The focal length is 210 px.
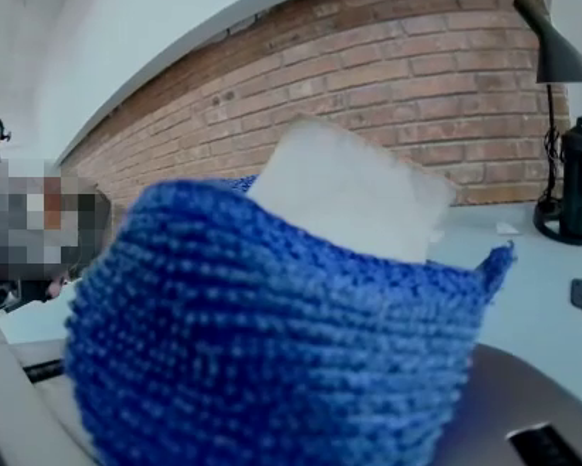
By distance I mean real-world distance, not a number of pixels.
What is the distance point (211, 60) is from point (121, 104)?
2.625 ft

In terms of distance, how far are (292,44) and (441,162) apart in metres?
0.558

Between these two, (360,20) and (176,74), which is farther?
(176,74)

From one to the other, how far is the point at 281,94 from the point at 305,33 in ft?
0.676

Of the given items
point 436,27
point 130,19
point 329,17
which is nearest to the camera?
point 436,27

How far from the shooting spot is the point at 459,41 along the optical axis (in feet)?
1.084

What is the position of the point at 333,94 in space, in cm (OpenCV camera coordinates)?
(12.5, -39.0, 52.1)

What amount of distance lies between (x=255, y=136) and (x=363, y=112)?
0.361 m

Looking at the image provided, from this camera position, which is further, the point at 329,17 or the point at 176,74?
the point at 176,74

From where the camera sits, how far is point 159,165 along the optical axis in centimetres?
93.2

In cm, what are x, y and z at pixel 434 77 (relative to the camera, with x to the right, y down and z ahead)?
(37.9, -38.5, 40.1)

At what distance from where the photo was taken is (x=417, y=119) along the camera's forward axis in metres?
0.465

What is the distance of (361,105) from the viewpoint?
0.506 m

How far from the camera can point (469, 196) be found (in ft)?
1.591

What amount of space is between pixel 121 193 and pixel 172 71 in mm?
940

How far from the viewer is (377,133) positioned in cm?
52.2

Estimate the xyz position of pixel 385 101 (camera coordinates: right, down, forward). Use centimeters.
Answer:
(26.0, -34.4, 47.7)

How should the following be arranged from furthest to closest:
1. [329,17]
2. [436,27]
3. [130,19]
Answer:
[130,19] > [329,17] > [436,27]

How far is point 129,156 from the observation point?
103.7 cm

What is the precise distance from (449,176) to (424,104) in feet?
0.673

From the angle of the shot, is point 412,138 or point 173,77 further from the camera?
point 173,77

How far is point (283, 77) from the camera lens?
0.551 m

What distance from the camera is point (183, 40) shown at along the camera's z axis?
0.511m
